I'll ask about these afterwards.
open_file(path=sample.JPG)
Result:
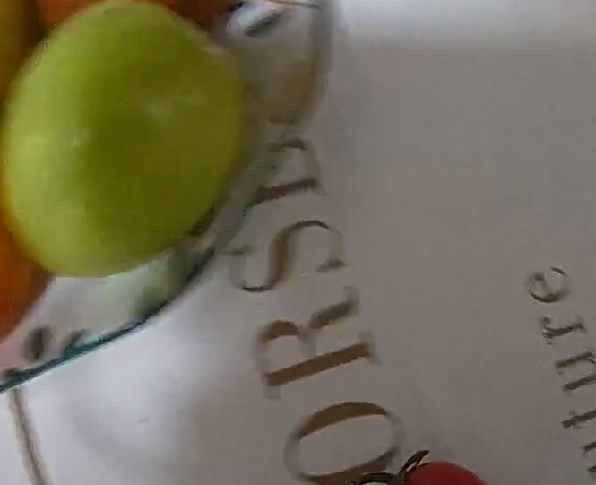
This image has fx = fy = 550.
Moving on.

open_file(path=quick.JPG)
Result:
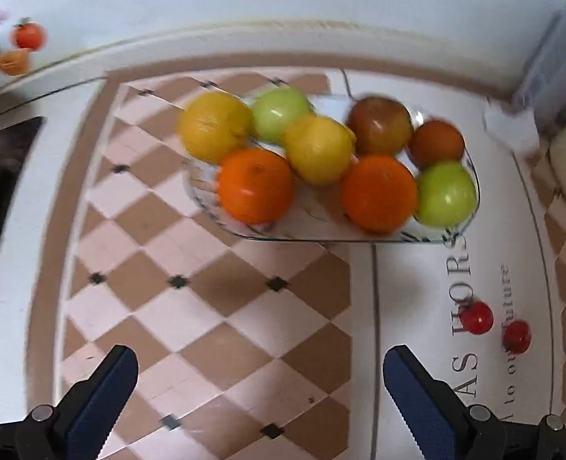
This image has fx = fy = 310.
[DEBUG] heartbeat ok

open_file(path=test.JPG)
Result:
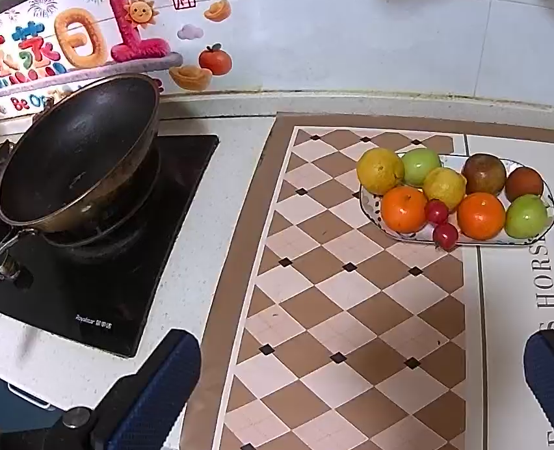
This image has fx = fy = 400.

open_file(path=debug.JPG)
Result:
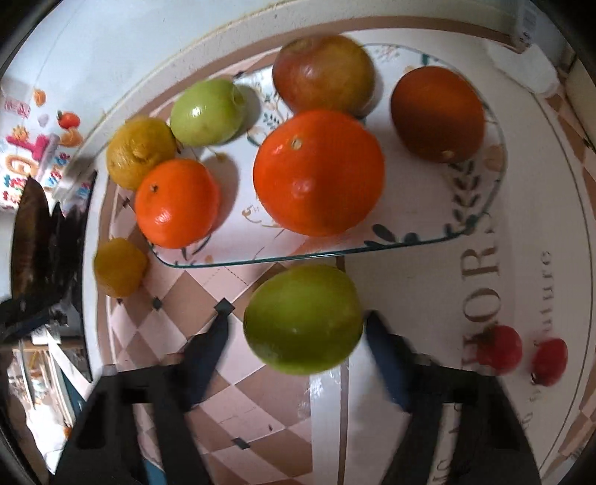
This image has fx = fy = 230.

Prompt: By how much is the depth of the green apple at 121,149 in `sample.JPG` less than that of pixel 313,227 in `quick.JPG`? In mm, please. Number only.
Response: 154

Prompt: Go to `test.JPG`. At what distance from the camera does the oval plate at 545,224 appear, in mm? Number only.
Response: 423

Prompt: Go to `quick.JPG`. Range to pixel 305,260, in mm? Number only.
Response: 257

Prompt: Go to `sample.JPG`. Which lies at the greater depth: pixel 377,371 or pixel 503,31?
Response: pixel 503,31

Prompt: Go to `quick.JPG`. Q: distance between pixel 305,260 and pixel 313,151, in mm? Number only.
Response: 91

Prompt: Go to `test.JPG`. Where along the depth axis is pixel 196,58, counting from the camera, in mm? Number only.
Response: 654

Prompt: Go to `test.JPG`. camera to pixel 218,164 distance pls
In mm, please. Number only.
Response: 654

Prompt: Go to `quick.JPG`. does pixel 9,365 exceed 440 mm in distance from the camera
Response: no

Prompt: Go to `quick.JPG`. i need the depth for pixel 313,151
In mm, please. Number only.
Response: 222

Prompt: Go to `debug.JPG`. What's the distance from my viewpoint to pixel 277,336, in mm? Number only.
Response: 89

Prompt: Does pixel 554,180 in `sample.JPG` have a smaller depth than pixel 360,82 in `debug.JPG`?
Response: no

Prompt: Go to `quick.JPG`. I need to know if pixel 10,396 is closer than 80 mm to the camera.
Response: no

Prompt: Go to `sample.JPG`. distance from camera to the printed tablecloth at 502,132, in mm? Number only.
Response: 153

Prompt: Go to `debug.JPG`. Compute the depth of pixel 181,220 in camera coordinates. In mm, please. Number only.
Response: 122

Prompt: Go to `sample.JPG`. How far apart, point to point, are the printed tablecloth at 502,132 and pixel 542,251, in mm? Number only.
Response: 38

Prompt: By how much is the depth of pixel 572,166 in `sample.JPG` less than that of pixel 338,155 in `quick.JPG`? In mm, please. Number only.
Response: 76

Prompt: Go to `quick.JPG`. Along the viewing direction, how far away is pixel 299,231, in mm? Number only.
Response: 254

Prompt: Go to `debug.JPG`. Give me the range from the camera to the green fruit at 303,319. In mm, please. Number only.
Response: 87

